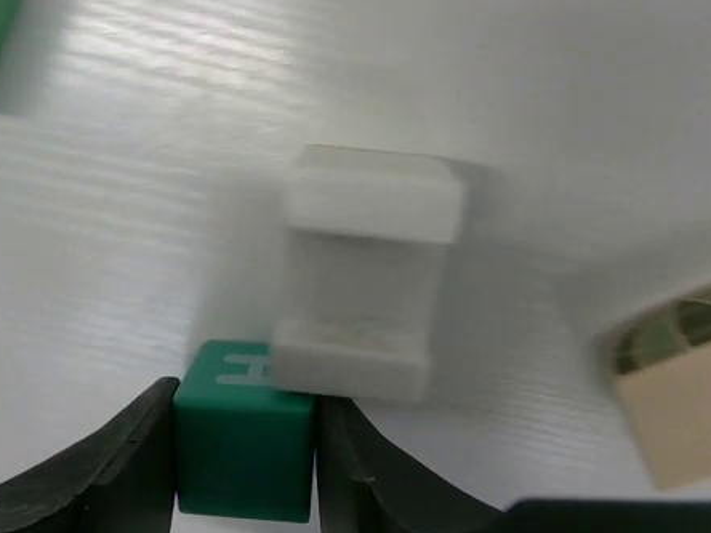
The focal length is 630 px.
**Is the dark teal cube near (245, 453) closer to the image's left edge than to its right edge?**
Yes.

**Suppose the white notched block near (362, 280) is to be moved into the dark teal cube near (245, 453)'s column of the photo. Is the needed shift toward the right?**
No.

